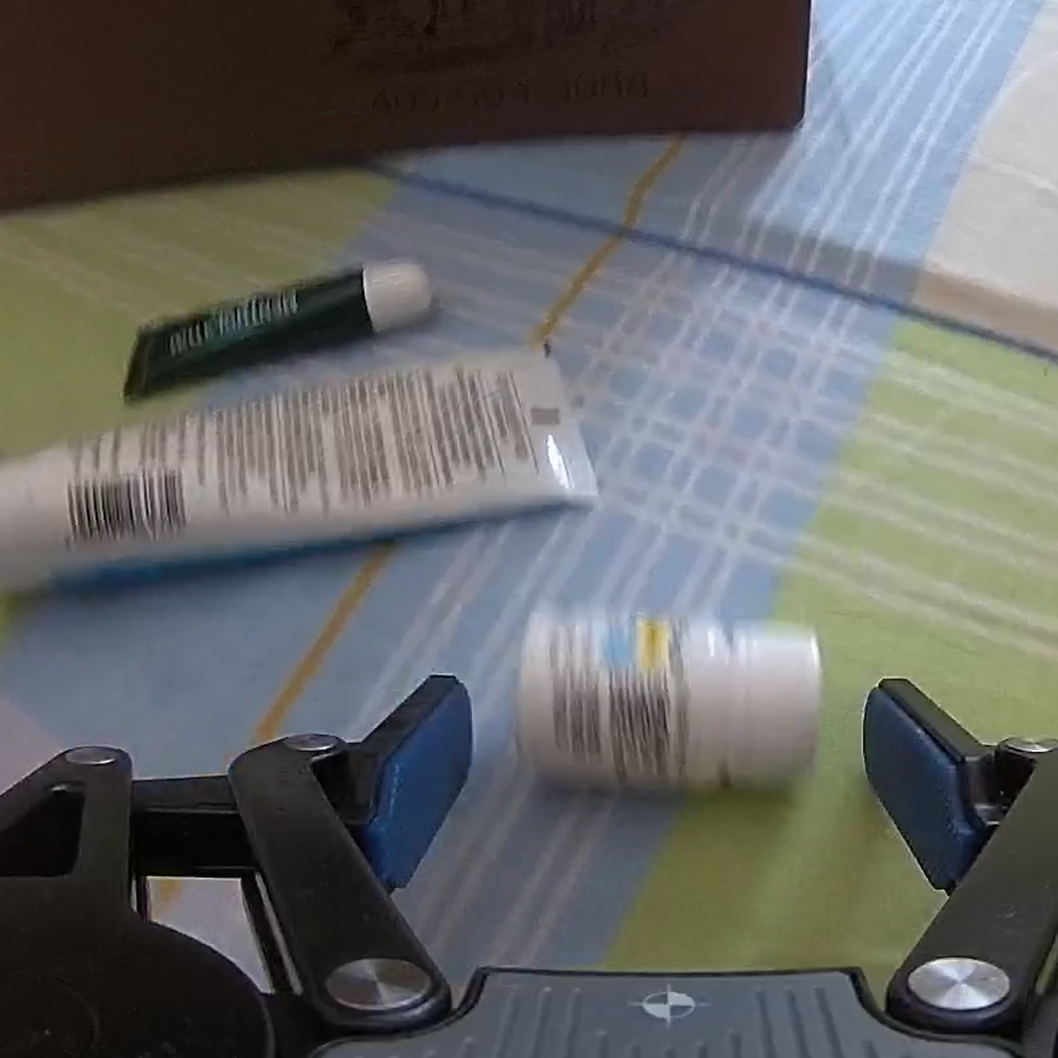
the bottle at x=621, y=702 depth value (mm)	131
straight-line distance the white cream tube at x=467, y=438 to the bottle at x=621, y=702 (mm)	93
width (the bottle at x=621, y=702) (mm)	24
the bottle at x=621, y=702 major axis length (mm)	41
